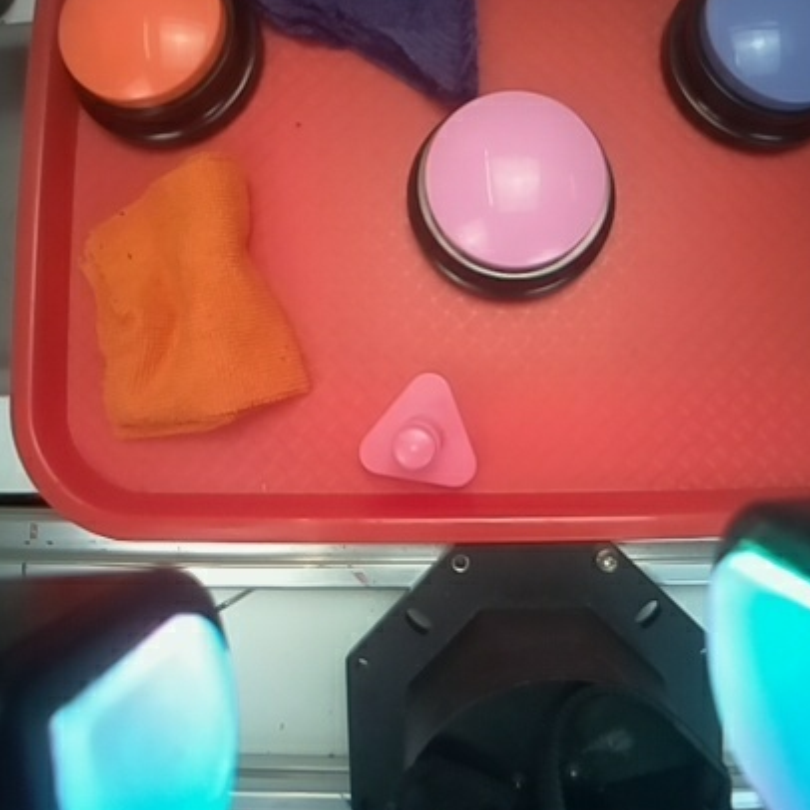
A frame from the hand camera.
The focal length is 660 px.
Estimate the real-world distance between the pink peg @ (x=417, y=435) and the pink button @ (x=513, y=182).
About 10.7 cm.
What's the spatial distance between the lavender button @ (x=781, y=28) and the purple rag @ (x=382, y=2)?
Approximately 16.6 cm.
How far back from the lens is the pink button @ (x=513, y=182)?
The camera is 25.4 cm from the pink button @ (x=513, y=182).
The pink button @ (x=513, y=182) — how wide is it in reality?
Roughly 7.7 cm.
